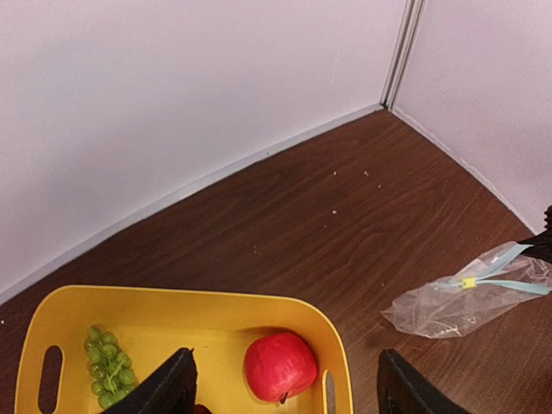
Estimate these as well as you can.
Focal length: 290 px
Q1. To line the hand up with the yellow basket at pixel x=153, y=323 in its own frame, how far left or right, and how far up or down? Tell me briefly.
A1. You'd move 15.5cm to the left and 15.3cm down.

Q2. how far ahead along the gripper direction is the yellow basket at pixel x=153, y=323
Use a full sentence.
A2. Measured along the approach axis, the fingertips are short of the yellow basket at pixel x=153, y=323 by 16.0cm.

